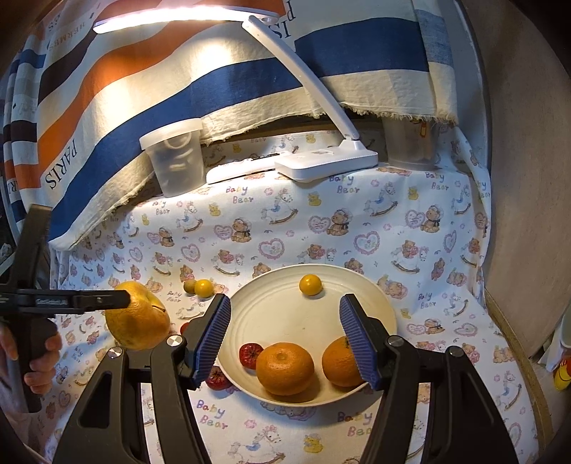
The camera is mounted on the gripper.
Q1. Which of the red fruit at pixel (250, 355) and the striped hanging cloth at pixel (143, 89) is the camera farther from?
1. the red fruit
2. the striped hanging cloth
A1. 2

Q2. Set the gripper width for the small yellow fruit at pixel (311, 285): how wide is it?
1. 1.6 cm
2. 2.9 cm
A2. 2

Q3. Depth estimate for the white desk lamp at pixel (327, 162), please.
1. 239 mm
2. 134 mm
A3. 1

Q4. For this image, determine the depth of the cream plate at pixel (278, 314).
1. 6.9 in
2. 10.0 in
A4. 2

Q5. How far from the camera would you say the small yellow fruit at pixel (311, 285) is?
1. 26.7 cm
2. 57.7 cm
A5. 1

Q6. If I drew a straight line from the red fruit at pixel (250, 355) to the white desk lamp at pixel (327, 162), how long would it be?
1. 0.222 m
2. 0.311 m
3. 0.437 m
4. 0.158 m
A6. 1

